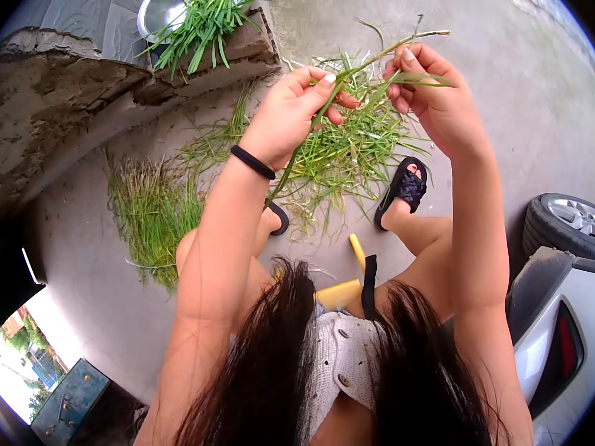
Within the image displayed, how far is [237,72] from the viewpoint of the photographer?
510 mm

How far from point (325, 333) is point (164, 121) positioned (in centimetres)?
84.7

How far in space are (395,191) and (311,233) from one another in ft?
1.01

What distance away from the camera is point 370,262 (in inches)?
21.69

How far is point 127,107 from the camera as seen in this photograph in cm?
45.6

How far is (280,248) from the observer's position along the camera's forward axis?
78.9cm

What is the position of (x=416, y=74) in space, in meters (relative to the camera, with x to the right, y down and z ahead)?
(0.104, -0.127, 0.145)

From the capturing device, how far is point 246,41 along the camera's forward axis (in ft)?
1.33

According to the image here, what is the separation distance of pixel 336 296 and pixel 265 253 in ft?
1.11

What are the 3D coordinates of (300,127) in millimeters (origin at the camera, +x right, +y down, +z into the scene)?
(2, -80, 180)

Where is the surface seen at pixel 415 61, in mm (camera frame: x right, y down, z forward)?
(104, -140, 142)

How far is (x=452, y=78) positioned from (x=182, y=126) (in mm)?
795

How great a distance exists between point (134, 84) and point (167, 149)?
11.54 inches

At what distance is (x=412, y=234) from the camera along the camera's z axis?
437mm

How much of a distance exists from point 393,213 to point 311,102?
1.628ft

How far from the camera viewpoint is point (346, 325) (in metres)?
0.30

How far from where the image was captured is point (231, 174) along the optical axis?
191mm

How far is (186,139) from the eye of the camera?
0.69 m
